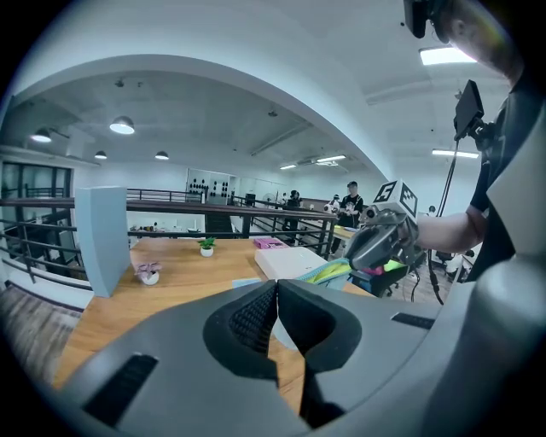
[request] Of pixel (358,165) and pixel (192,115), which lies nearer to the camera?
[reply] pixel (192,115)
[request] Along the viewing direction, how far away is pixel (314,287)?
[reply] 0.3 ft
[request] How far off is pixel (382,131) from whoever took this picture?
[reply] 7.3 ft
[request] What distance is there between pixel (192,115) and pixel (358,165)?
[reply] 19.9 ft
